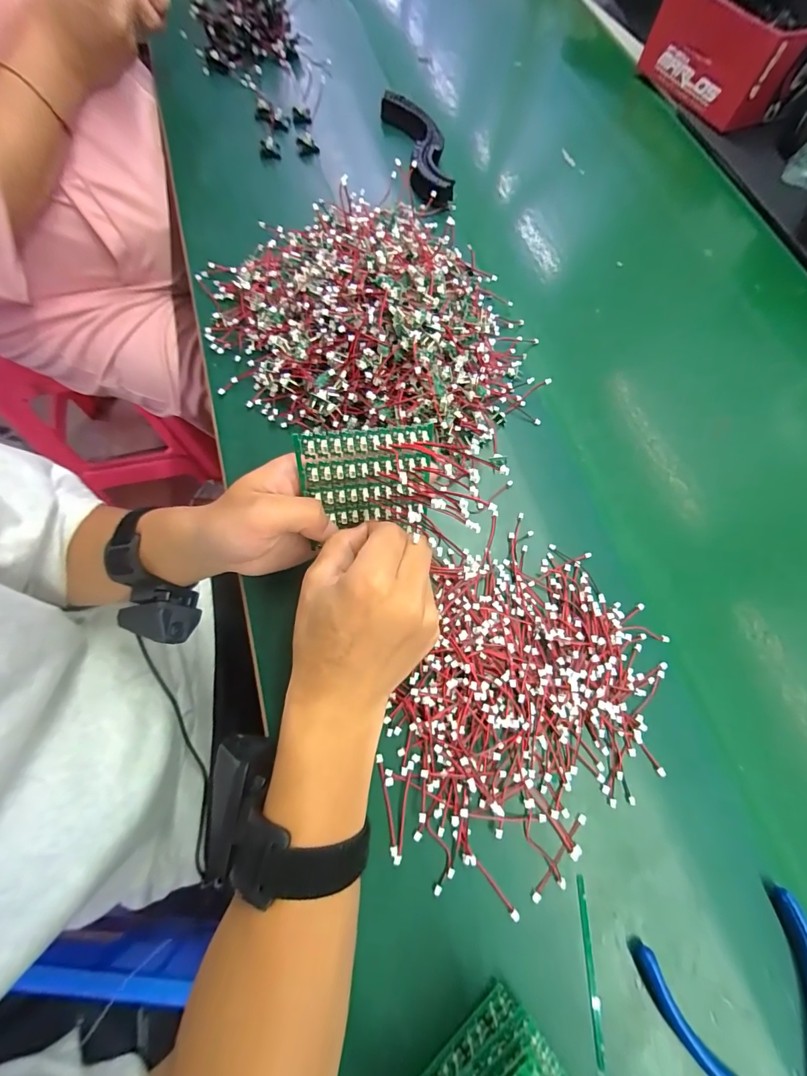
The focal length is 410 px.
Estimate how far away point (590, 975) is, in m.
0.238
